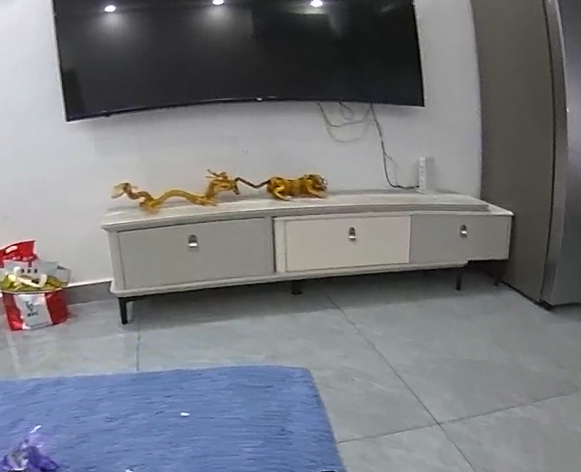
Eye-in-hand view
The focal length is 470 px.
Quick one: the spot at [34, 347] nearer the lens than the spot at [372, 132]?
Yes

how far away is the spot at [561, 266] from the camera in this shot
Report lengths in cm.
~189 cm

Which one is farther, camera-wise: the spot at [10, 357] or the spot at [356, 398]?
The spot at [10, 357]

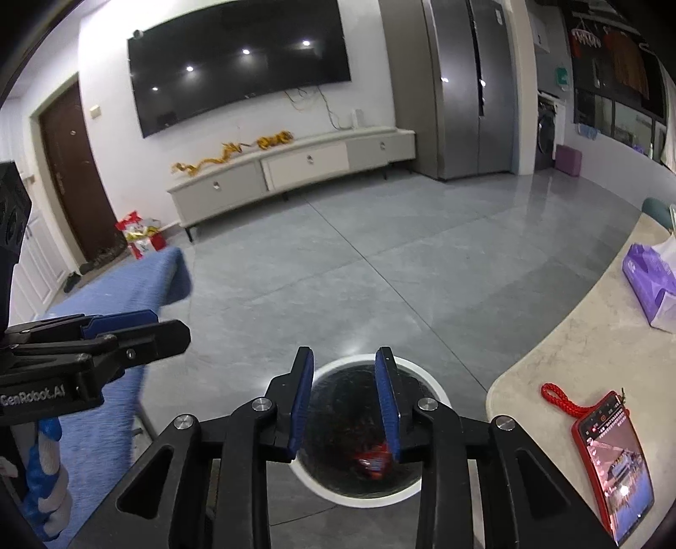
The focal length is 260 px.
Quick one: the spot at [267, 324] nearer the lens than the spot at [460, 256]?
Yes

how far away is the spot at [233, 282] from the camera in this shot
Report lengths in cm.
~109 cm

Which one is farther, camera-wise: the spot at [497, 428] or the spot at [427, 223]?
The spot at [427, 223]

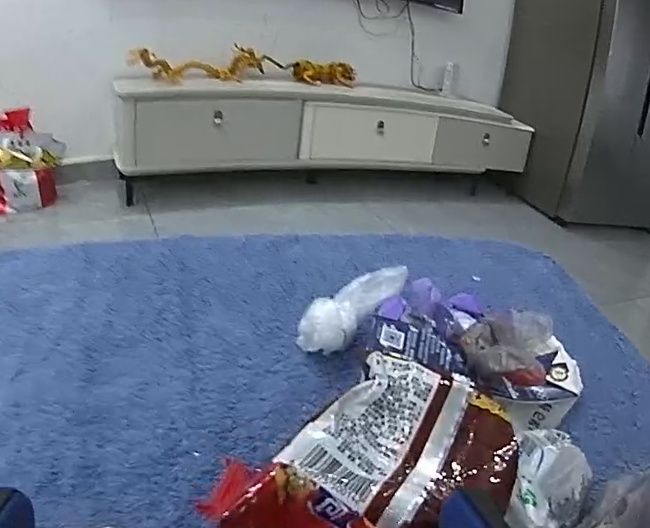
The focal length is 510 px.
Quick one: the spot at [250, 308] nearer the lens than the spot at [23, 452]?
No

how far away is the spot at [404, 411] from the camera in this shot
Report lengths in cm.
~21 cm

Which one is farther, camera-wise: the spot at [615, 198] or the spot at [228, 368]?
The spot at [615, 198]

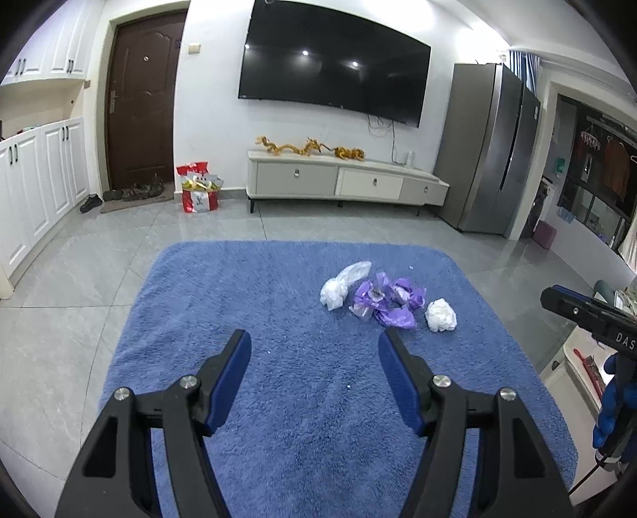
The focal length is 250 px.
Quick one: the spot at [311, 281] nearer the lens than the spot at [186, 143]?
Yes

how far away is the spot at [125, 164] from the camera in this shot
Report lengths in cm.
~178 cm

Which one is farther, camera-wise: the spot at [352, 129] or the spot at [191, 132]?
The spot at [352, 129]

